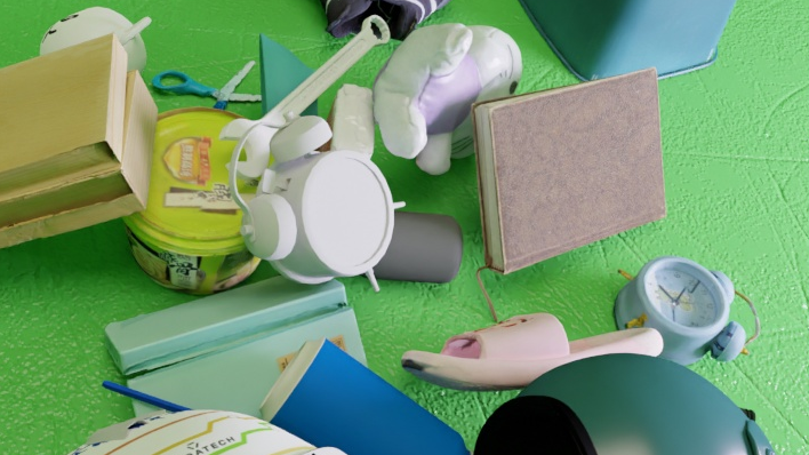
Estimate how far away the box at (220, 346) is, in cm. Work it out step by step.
Endpoints: (125, 382), (356, 316)
Actual size ≈ 18.9 cm
Size in pixels = √((356 - 125)² + (382 - 316)²) = 240 px
Focal length ≈ 1050 px
Depth = focal length · actual size / size in pixels = 1050 · 18.9 / 240 = 82.7 cm
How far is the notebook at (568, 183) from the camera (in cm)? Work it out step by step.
Endpoints: (653, 69), (484, 266)
Actual size ≈ 23.0 cm
Size in pixels = √((653 - 484)² + (266 - 69)²) = 260 px
Depth = focal length · actual size / size in pixels = 1050 · 23.0 / 260 = 92.9 cm
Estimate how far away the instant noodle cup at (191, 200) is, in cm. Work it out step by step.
Endpoints: (194, 107), (194, 294)
Actual size ≈ 15.4 cm
Size in pixels = 294 - 107 = 187 px
Depth = focal length · actual size / size in pixels = 1050 · 15.4 / 187 = 86.5 cm
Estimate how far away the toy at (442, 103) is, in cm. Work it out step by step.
Endpoints: (490, 26), (397, 156)
Actual size ≈ 14.1 cm
Size in pixels = √((490 - 397)² + (156 - 26)²) = 160 px
Depth = focal length · actual size / size in pixels = 1050 · 14.1 / 160 = 92.5 cm
